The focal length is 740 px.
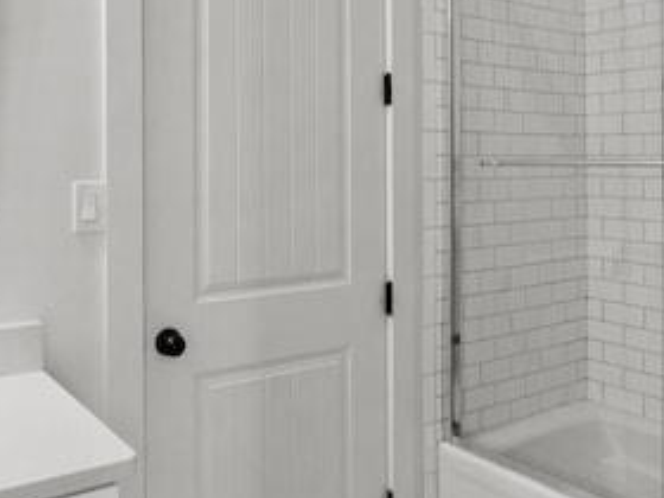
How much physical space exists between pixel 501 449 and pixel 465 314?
0.41m

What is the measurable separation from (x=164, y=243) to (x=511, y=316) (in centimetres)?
121

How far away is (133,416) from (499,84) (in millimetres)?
1460

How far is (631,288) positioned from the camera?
2.39 m

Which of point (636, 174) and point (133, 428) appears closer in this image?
point (133, 428)

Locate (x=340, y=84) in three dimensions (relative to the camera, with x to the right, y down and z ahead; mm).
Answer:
(20, -467, 2054)

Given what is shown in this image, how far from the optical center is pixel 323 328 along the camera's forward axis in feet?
6.84

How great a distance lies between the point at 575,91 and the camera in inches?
90.9

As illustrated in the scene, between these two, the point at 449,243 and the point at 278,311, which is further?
the point at 449,243

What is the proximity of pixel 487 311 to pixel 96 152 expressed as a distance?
4.37ft

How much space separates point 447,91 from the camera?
2298 millimetres

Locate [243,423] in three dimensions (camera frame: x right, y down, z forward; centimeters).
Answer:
(-23, 44, 195)

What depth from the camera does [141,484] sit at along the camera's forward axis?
177 cm

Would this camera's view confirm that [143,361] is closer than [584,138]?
Yes

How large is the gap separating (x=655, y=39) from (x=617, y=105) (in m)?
0.22

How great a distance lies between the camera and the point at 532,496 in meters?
2.11

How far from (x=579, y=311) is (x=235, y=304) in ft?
4.03

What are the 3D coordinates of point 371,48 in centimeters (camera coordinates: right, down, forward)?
(11, -58, 212)

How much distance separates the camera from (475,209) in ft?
7.69

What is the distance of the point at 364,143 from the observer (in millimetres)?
2122

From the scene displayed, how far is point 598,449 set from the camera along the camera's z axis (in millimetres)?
2268
